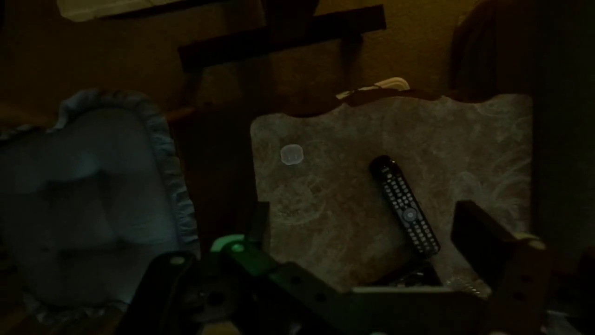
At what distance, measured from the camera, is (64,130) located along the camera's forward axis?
0.698 meters

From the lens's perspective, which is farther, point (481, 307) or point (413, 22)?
point (413, 22)

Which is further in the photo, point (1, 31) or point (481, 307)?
point (1, 31)

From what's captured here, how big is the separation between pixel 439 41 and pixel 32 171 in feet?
4.052

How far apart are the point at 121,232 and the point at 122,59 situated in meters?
0.668

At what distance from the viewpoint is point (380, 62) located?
3.882 feet

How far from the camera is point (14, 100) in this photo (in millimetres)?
1150

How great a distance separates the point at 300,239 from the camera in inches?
25.46

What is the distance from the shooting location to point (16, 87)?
3.756 feet

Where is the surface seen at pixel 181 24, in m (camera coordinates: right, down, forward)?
(-0.392, -0.481, 1.128)

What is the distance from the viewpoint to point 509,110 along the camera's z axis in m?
0.632

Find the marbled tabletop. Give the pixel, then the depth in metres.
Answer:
[347,198], 0.639 metres

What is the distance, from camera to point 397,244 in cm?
66.2

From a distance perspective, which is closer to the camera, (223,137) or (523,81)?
(523,81)

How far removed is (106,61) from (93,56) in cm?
4.5

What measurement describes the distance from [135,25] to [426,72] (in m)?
0.999

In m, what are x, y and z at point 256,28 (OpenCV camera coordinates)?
(-0.142, -0.465, 1.118)

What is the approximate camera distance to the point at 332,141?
61.8 cm
